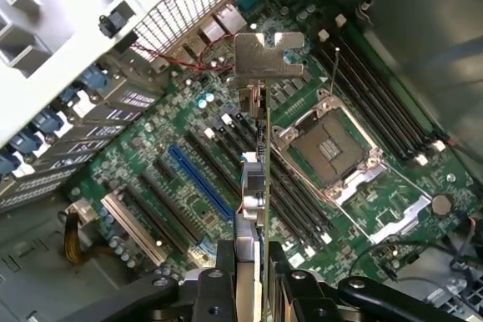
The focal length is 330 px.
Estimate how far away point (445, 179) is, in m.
0.317
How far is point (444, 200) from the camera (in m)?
0.315
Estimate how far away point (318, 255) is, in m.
0.328
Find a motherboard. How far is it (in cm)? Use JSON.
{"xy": [364, 175], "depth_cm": 31.0}
